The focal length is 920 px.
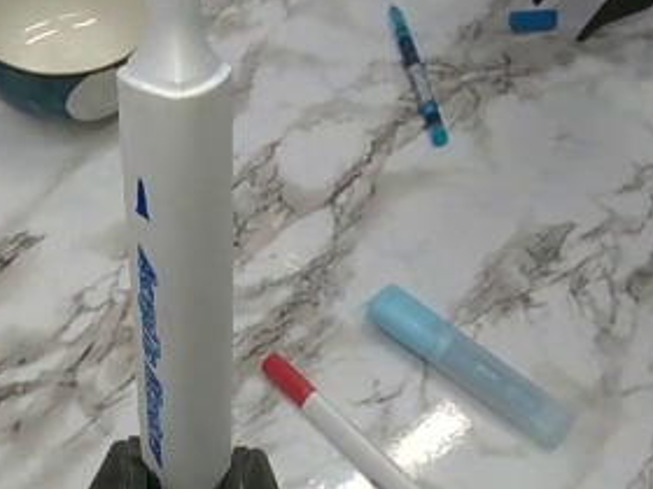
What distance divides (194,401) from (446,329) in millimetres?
373

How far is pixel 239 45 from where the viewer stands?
60.0cm

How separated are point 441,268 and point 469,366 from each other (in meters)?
0.071

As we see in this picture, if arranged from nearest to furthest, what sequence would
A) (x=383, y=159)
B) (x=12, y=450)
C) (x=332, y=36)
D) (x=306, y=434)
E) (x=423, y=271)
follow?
(x=12, y=450)
(x=306, y=434)
(x=423, y=271)
(x=383, y=159)
(x=332, y=36)

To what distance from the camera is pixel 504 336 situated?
0.506 metres

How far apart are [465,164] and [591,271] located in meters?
0.098

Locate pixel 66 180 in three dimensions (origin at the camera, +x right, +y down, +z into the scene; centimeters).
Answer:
(-14.9, -3.6, 51.8)

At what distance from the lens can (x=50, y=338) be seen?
459 mm

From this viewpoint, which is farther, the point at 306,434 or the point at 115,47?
the point at 115,47

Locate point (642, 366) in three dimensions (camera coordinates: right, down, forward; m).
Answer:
(0.171, 0.068, 0.509)

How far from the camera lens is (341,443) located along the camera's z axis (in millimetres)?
449

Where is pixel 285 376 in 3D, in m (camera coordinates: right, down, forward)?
(-0.021, 0.067, 0.461)

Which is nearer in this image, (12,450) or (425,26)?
(12,450)

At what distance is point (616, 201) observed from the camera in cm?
57.5

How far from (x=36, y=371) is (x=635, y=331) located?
0.326 meters

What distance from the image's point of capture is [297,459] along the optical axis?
443mm

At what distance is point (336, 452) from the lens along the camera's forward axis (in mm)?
450

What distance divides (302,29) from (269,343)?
0.236m

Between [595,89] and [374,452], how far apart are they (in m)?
0.309

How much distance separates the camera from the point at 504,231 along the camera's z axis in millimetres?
547

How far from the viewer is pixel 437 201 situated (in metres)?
0.552

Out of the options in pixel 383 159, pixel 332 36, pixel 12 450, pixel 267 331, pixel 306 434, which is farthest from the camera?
pixel 332 36

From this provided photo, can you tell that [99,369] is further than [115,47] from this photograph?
No
